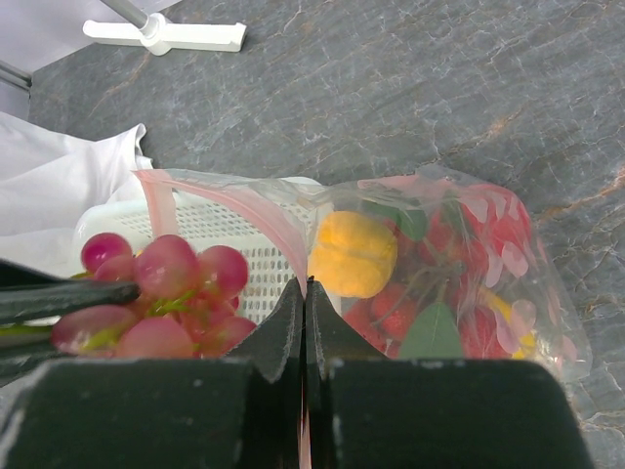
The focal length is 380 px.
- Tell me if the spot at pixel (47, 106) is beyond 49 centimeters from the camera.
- yes
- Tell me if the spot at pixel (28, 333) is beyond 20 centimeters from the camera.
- no
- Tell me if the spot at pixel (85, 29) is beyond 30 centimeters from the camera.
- yes
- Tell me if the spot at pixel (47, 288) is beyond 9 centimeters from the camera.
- yes
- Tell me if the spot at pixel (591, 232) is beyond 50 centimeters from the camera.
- no
